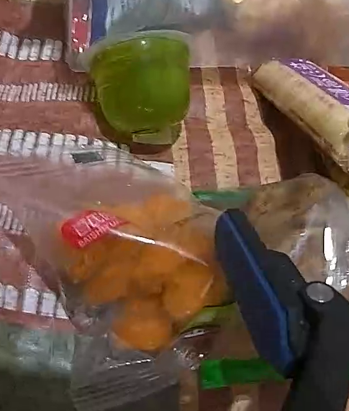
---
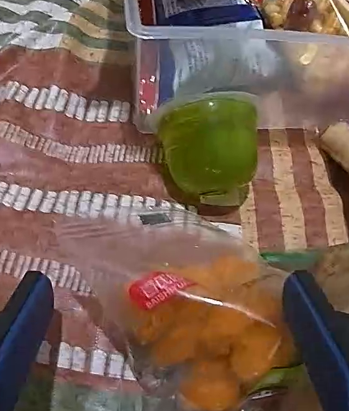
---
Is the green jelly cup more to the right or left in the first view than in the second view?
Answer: left
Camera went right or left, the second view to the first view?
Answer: right
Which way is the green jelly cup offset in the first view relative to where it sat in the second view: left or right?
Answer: left
